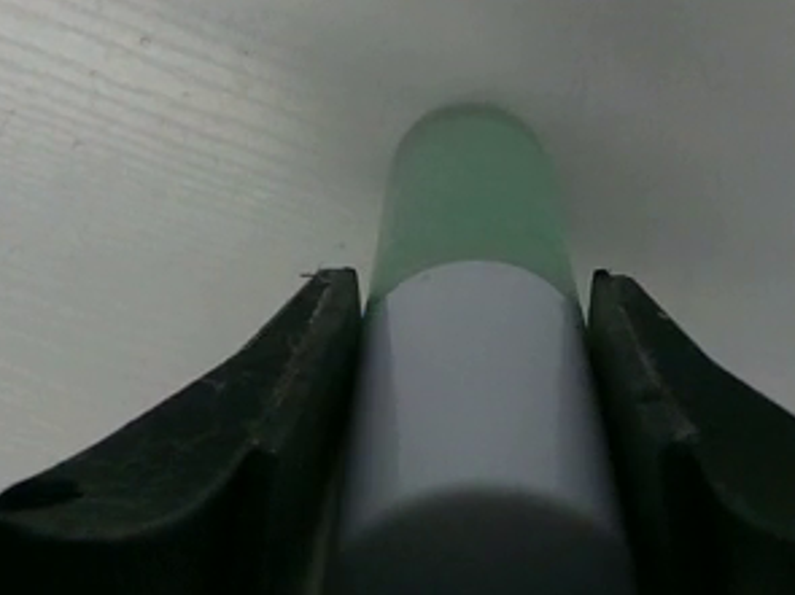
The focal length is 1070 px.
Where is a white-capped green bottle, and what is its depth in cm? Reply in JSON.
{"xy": [481, 577], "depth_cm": 9.5}
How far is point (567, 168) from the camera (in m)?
0.206
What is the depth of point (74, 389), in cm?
21.2
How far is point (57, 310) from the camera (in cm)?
20.6
